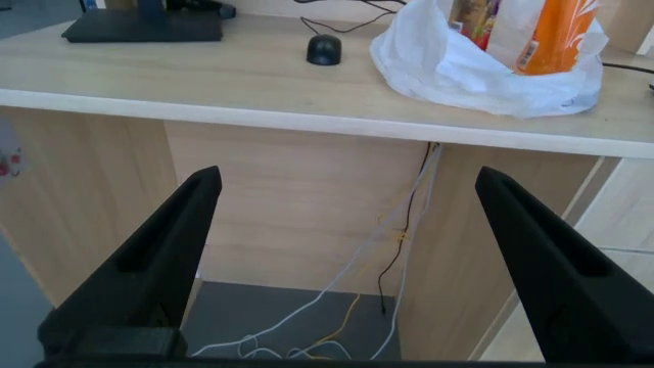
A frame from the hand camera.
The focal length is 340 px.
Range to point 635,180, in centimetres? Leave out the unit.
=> 38.1
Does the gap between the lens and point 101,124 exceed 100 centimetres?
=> No
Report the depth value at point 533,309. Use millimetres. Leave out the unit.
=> 99
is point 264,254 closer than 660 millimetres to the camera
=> No
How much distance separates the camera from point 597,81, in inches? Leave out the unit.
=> 16.4
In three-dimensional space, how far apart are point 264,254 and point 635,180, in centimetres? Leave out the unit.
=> 102.8
